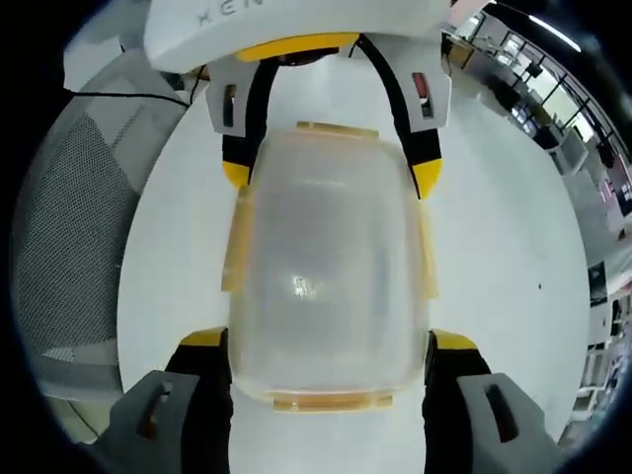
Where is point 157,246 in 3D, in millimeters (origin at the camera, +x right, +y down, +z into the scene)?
(-171, 6, 165)

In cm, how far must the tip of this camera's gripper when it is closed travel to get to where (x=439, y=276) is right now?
12.3

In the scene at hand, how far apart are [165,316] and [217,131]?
167mm

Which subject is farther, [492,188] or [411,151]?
[492,188]

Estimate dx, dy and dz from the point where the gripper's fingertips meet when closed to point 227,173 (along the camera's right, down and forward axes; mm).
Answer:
(-78, -102, 2)

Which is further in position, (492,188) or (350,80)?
(350,80)

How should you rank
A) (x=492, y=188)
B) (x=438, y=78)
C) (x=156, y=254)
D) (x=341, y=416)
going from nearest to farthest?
(x=438, y=78)
(x=341, y=416)
(x=156, y=254)
(x=492, y=188)

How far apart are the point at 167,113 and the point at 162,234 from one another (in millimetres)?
211

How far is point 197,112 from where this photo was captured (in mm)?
233

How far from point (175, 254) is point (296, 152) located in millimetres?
157

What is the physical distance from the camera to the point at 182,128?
8.64 inches

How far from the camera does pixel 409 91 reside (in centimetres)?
6.9

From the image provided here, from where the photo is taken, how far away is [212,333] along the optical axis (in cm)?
10.6

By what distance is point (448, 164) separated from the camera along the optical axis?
0.798 feet

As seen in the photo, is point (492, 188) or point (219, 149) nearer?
point (219, 149)

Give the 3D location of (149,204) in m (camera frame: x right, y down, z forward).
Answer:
(-0.203, -0.041, 0.178)

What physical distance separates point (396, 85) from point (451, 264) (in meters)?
0.186

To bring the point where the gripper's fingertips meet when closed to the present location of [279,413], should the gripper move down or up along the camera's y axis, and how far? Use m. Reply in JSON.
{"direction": "down", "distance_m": 0.093}

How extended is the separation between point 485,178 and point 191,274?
409mm

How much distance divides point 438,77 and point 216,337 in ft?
0.577

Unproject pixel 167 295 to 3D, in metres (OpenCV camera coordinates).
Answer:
(-0.147, 0.052, 0.152)

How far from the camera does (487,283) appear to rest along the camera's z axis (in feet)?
0.625

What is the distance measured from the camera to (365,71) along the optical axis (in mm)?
314

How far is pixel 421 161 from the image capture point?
10.5cm

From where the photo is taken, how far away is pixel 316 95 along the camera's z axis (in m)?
0.261

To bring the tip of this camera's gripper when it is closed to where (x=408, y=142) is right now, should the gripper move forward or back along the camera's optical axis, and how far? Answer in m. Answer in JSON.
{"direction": "back", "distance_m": 0.031}

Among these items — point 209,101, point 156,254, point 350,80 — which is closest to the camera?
point 209,101
